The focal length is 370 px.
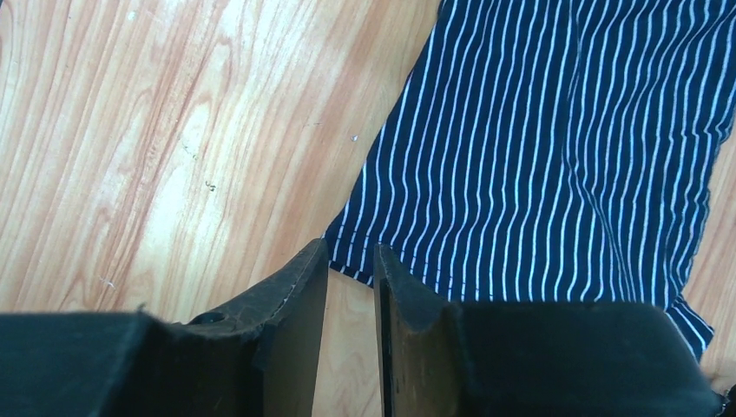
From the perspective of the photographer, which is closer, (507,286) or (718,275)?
(507,286)

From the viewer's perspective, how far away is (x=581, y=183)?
183 mm

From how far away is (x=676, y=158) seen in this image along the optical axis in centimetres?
18.8

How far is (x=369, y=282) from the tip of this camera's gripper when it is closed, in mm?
30

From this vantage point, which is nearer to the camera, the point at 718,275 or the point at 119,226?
the point at 119,226

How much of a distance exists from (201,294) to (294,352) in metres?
0.088

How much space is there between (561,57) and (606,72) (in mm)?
26

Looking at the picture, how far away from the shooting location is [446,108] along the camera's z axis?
6.64 inches

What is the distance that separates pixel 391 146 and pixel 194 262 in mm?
98

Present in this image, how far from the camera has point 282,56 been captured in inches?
6.10

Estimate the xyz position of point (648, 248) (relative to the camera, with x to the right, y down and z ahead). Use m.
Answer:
(0.148, 0.022, 0.192)

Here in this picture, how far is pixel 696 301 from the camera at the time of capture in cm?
21.6

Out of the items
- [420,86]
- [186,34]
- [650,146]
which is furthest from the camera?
[650,146]

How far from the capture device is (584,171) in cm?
18.2

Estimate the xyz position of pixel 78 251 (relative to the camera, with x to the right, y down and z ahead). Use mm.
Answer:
(-114, 18, 147)

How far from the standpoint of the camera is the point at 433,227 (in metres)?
0.173

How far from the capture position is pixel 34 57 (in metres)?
0.137

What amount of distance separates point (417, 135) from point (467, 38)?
49 mm

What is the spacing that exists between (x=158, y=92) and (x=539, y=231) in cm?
18.0

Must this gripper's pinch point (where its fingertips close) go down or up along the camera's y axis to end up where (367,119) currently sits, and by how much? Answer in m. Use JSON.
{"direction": "up", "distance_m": 0.057}

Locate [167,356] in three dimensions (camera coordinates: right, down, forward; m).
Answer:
(-0.021, 0.016, 0.040)

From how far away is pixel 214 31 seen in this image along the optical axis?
0.149 metres

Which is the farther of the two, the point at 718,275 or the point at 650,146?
the point at 718,275

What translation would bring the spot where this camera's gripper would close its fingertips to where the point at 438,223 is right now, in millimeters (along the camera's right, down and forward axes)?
(40, -10, 24)

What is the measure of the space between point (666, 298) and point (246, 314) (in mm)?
221

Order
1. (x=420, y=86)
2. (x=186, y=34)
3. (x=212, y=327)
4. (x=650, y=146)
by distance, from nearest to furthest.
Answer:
(x=212, y=327)
(x=186, y=34)
(x=420, y=86)
(x=650, y=146)

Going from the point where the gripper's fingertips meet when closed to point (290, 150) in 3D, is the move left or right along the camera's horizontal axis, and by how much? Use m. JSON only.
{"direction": "left", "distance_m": 0.026}
